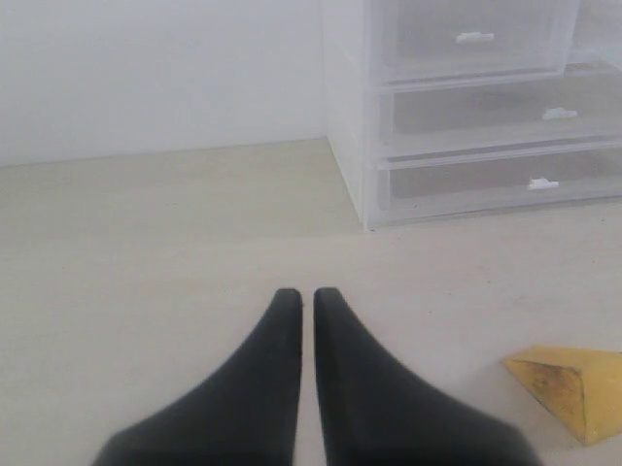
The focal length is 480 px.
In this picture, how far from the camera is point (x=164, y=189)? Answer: approx. 58 cm
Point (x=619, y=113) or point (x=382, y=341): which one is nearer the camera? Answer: point (x=382, y=341)
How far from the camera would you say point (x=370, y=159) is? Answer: approx. 45 cm
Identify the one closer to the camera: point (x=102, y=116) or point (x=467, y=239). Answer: point (x=467, y=239)
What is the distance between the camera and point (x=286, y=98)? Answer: approx. 66 cm
